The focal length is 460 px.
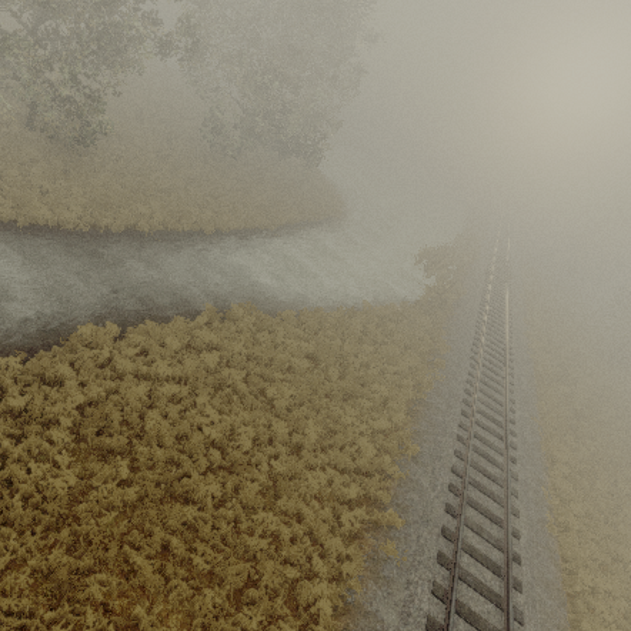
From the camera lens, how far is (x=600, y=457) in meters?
22.9

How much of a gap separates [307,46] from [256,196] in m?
12.2

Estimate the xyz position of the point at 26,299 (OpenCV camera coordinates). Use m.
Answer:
(-9.23, -0.53, 13.91)

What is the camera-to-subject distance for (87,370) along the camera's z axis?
12303 millimetres

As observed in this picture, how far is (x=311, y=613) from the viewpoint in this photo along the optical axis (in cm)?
1007

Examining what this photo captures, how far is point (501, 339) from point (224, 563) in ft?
78.8

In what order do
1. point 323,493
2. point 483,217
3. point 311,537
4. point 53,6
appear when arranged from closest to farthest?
1. point 311,537
2. point 323,493
3. point 53,6
4. point 483,217

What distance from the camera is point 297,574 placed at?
10.4m

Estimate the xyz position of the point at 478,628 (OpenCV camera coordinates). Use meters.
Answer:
(3.85, 7.46, 11.20)

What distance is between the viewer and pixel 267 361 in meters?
16.7

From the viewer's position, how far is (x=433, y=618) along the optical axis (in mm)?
10804

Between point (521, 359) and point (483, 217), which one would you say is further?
point (483, 217)

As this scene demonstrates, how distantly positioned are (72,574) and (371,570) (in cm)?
684

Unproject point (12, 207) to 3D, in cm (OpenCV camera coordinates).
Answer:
(-1211, -430, 1735)

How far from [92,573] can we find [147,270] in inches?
481

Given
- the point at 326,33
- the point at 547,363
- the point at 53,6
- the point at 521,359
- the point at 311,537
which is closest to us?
the point at 311,537

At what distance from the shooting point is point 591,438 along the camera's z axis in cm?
2467

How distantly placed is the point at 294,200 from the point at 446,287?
12.8 metres

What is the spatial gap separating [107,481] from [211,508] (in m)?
2.51

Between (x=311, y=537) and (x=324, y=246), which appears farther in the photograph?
(x=324, y=246)

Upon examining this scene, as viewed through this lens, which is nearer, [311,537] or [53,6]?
[311,537]
